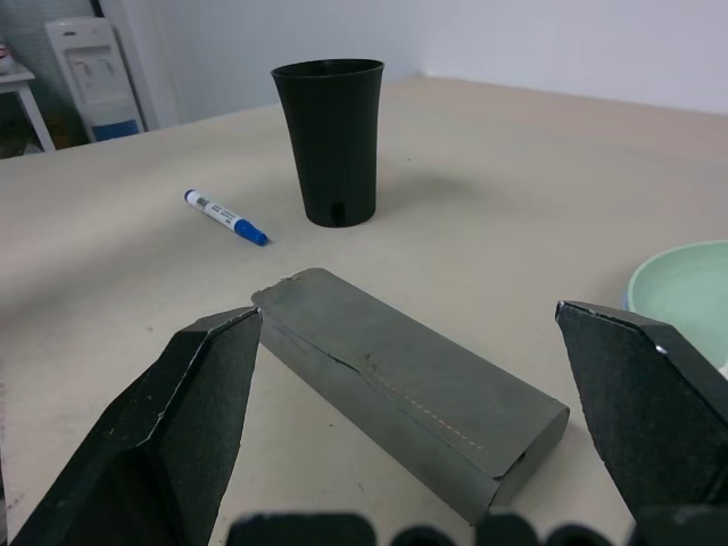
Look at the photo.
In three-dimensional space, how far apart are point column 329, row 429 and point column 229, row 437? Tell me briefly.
Close to 11.9 centimetres.

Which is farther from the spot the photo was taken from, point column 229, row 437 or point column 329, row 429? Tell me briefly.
Point column 329, row 429 is further away.

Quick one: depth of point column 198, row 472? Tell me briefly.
Roughly 7.0 centimetres.

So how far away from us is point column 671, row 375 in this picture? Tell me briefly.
Around 6.6 centimetres.

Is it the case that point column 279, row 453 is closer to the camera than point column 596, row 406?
No.

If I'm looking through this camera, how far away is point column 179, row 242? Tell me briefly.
Around 35.0 centimetres.

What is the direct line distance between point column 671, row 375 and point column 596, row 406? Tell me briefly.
The distance is about 2.2 centimetres.

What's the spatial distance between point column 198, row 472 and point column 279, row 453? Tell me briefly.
About 12.5 centimetres apart.

